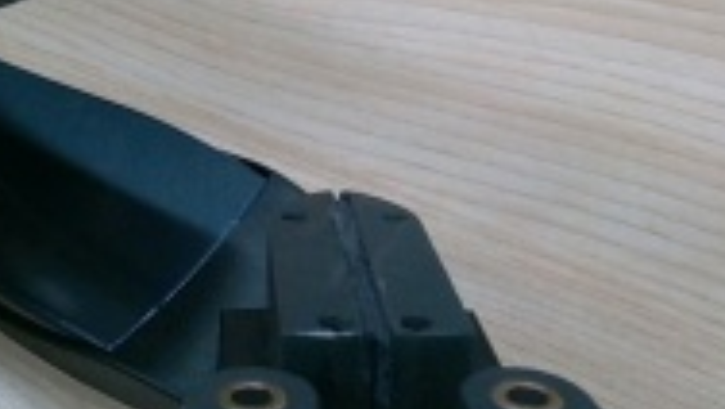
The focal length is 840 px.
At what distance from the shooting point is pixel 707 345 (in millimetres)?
142

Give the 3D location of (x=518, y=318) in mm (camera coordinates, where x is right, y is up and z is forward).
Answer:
(26, -20, 148)

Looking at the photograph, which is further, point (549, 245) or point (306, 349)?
point (549, 245)

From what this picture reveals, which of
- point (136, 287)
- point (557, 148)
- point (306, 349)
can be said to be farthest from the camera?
point (557, 148)

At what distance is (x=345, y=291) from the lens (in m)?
0.072

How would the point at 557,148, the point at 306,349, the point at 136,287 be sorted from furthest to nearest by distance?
the point at 557,148
the point at 136,287
the point at 306,349

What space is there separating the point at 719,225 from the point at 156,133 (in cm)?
10.5

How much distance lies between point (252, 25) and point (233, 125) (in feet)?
0.116

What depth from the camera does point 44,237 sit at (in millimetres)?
146

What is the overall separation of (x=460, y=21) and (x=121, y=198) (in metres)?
0.093

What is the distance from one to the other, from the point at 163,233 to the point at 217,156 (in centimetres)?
2.0

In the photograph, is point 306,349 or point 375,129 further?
point 375,129

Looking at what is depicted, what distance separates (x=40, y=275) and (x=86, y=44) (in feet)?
0.277

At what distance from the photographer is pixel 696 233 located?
15.7cm

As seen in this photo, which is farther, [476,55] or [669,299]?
[476,55]

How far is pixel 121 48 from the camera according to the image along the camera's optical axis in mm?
204

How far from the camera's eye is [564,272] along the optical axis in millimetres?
153

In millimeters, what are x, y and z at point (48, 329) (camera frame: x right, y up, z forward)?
(-53, -21, 137)

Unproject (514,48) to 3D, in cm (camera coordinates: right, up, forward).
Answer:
(3.3, 3.5, 19.3)

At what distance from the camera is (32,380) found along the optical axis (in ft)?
0.473

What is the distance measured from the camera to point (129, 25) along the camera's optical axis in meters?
0.210

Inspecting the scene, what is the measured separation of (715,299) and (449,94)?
6.7 cm

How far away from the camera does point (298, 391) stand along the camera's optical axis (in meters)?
0.060
